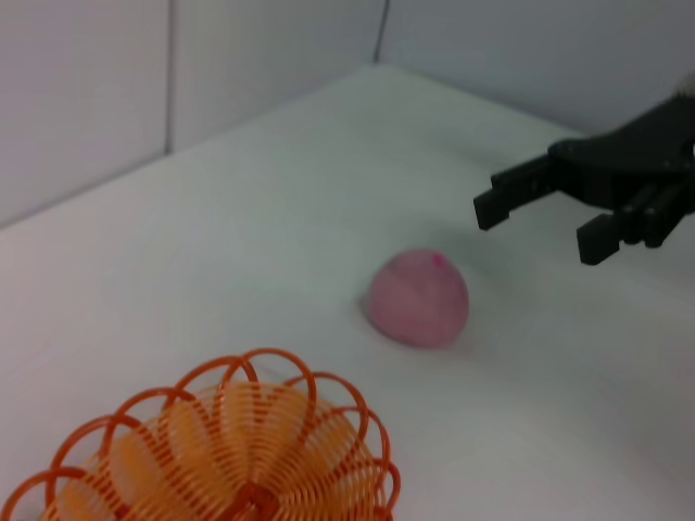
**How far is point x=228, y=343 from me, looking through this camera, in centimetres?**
I'd say 38.8 cm.

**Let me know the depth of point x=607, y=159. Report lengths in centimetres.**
Depth: 32.7 cm.

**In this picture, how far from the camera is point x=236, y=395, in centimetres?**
About 31.5 cm.

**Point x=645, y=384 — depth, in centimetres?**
Close to 43.2 cm.

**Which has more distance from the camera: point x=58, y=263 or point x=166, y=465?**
Point x=58, y=263 is further.

